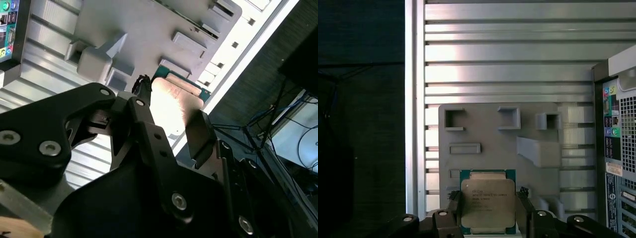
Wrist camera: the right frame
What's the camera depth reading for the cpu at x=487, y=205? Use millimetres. ~152 mm.
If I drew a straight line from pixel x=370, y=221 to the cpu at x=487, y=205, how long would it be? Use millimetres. ~1337 mm.
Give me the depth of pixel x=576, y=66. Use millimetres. ~363 mm.
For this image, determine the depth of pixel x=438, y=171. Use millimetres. ~362 mm.
